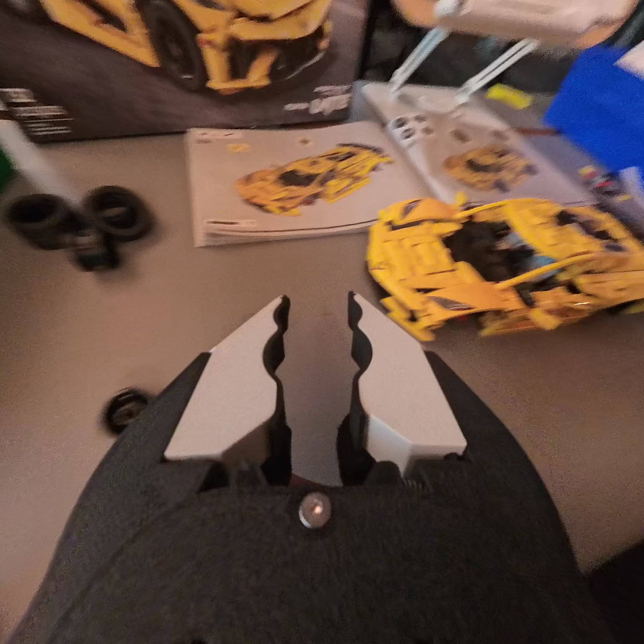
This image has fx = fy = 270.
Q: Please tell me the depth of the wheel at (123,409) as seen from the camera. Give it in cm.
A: 15.9
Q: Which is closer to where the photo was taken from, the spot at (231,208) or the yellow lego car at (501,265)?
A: yellow lego car at (501,265)
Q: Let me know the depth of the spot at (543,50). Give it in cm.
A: 347.1
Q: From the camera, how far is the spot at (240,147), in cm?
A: 32.2
